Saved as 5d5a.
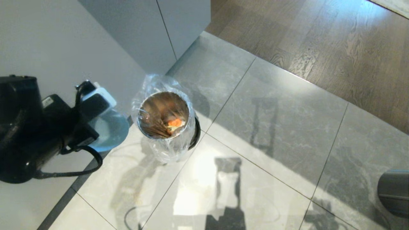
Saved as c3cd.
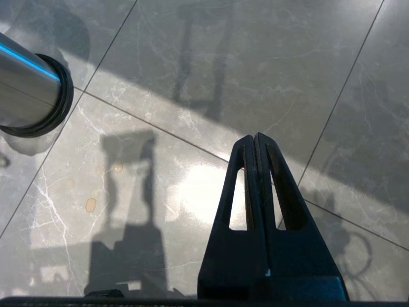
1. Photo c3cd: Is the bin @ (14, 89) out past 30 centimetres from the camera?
Yes.
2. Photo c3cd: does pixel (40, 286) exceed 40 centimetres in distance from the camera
Yes.
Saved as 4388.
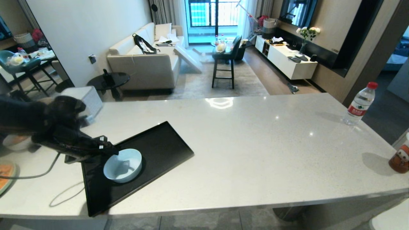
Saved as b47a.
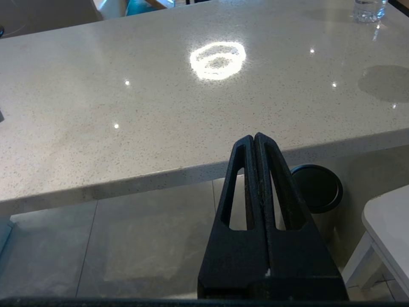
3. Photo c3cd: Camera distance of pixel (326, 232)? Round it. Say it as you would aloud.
Fifty-eight centimetres.
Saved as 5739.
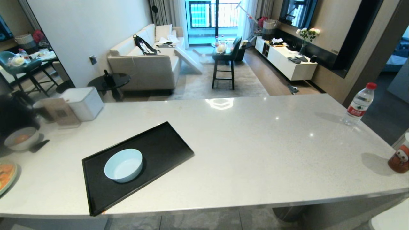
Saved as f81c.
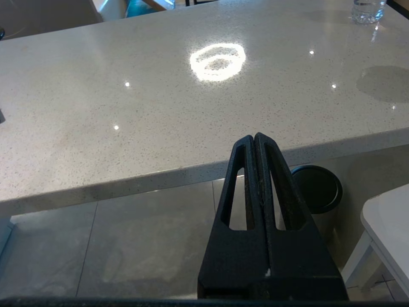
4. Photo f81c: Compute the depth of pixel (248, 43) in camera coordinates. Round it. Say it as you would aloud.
Fifty-seven centimetres.
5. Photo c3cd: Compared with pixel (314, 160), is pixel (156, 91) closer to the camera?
No.
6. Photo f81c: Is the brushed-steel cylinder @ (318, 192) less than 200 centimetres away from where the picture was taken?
Yes.
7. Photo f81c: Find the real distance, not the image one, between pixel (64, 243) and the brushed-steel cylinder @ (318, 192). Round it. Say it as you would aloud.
One hundred ten centimetres.
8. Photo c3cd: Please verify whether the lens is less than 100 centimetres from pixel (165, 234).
Yes.
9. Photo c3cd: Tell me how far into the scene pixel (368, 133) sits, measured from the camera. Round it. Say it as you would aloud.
Fifty-nine centimetres.
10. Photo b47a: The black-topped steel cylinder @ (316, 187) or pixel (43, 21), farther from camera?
Pixel (43, 21).
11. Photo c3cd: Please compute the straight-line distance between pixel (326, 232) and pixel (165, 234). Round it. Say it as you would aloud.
Thirty-seven centimetres.
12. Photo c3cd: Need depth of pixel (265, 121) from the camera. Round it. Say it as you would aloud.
Sixty-four centimetres.
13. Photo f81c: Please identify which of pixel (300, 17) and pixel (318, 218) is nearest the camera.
Pixel (300, 17).
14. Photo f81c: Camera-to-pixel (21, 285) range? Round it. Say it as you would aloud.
One hundred eighteen centimetres.
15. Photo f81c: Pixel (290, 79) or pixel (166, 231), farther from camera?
Pixel (166, 231).
